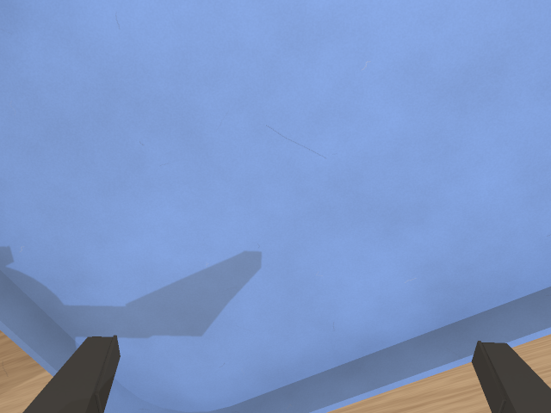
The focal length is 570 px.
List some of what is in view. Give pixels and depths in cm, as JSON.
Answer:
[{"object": "tray", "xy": [269, 184], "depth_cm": 24.6}]

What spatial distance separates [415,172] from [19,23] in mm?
168

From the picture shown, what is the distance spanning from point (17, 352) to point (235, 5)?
0.22 m

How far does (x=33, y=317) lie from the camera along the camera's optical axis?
0.28m

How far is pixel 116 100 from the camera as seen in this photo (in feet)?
0.74

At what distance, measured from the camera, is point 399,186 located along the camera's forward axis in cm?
24.7

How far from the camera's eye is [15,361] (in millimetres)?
311

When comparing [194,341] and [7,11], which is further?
[194,341]

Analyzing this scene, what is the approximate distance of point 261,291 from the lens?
279mm

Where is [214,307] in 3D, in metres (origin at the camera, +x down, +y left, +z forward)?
(0.051, 0.031, 0.285)

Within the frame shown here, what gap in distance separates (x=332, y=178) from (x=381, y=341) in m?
0.10

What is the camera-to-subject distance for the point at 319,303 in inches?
11.14

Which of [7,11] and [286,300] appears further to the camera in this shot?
[286,300]

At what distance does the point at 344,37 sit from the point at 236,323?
15.4cm

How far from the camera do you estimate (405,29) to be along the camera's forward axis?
0.690ft

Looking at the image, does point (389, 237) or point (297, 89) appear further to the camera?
point (389, 237)

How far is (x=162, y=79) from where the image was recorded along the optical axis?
0.724 ft

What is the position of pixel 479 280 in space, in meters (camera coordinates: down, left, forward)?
(0.035, -0.098, 0.275)
